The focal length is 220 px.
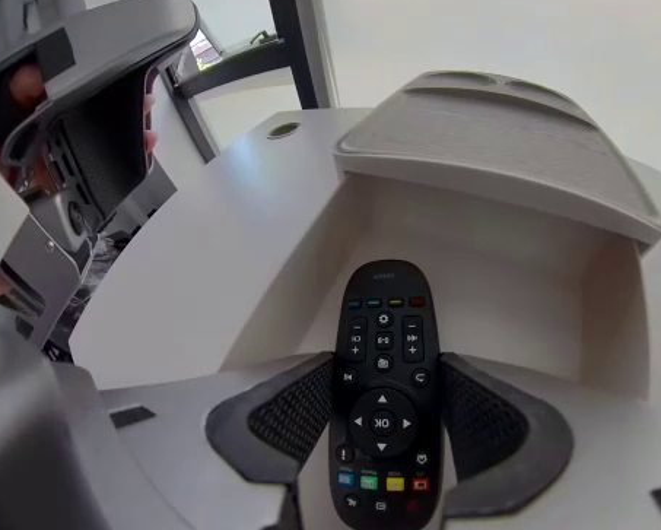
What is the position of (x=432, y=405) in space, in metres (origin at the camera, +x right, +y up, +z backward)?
(0.045, -0.069, -0.089)

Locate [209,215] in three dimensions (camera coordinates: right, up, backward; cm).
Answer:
(-15.7, 6.0, -27.4)

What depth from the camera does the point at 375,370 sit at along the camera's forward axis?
0.334 feet

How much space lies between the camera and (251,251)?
0.696 feet

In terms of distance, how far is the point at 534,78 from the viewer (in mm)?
309

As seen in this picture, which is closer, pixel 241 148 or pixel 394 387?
pixel 394 387

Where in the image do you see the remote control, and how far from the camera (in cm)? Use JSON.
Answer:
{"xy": [383, 424], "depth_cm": 8.9}

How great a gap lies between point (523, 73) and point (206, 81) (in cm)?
128.1

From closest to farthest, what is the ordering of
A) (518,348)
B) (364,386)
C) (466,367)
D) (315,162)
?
(466,367) → (364,386) → (518,348) → (315,162)

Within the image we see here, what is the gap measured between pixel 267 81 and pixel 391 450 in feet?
3.57

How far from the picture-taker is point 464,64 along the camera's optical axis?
0.40m

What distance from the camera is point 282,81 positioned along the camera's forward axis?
0.71 m

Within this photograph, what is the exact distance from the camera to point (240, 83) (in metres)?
0.81

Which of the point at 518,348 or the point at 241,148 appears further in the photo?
the point at 241,148

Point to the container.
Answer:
[530, 276]

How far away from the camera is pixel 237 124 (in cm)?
102.8

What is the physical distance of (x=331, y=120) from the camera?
35.1 centimetres

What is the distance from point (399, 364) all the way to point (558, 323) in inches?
5.85

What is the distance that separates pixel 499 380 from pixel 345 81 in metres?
0.89
